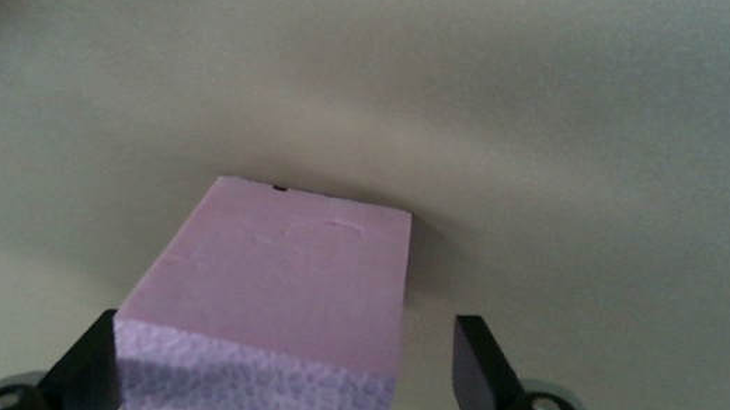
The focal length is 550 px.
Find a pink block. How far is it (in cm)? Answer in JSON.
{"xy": [257, 334], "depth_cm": 11.3}
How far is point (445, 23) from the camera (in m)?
0.139
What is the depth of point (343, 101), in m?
0.152
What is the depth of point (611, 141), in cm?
14.4
